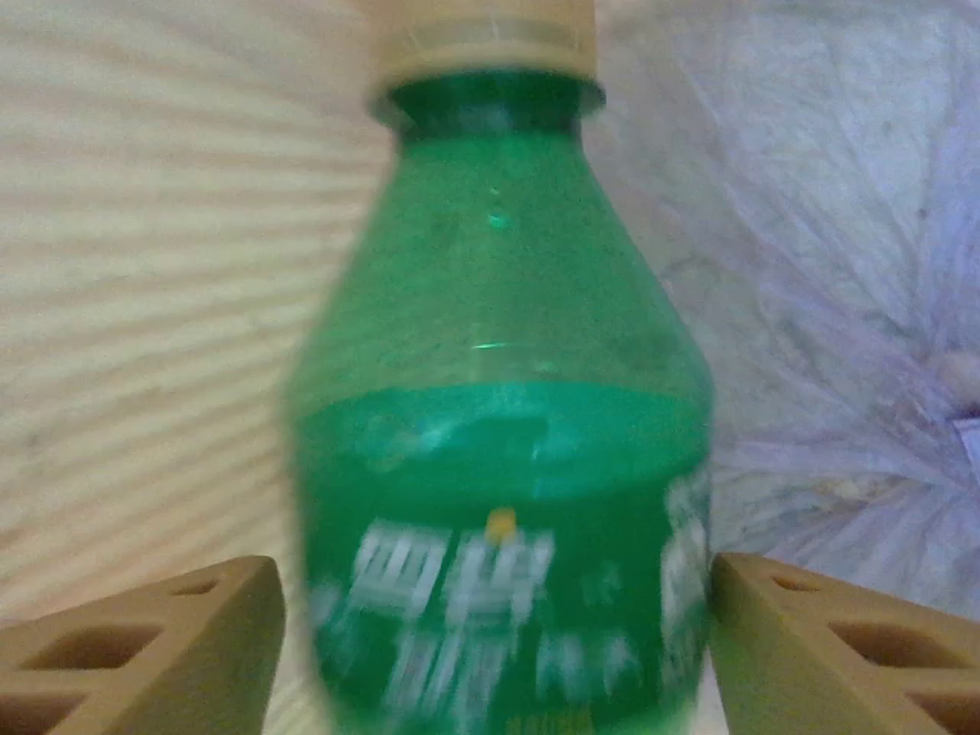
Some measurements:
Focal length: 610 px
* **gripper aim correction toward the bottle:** Right 0.0 inches / up 1.5 inches
